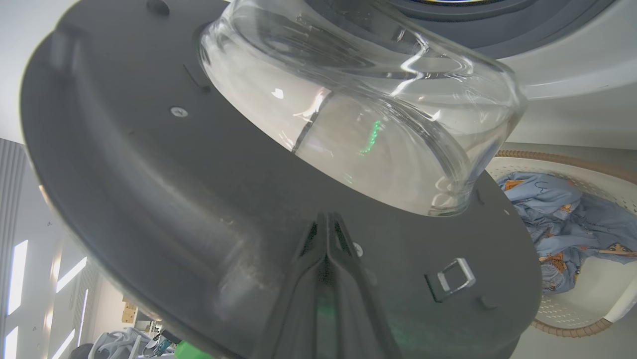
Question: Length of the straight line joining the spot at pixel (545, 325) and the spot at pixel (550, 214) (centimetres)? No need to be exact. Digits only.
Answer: 18

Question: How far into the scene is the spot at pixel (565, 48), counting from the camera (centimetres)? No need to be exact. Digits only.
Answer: 22

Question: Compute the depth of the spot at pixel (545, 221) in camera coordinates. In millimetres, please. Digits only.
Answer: 370

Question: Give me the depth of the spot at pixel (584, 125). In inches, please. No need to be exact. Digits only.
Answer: 12

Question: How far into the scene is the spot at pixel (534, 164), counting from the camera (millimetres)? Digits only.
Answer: 373

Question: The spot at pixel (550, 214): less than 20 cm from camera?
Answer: no

